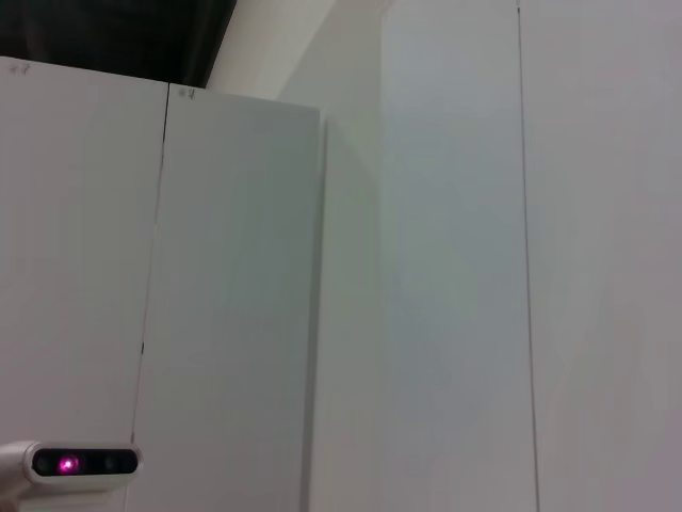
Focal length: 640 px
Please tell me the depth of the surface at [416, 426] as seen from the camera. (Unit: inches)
Maybe 38.5 in.
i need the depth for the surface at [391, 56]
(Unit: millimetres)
Maybe 1183 mm.
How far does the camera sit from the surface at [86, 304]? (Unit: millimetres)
Around 1384 mm.
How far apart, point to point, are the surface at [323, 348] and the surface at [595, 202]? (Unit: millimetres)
About 873 mm, straight-line.
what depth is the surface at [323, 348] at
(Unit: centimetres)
Somewhere near 144.1 cm.
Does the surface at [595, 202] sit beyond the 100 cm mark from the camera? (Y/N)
N
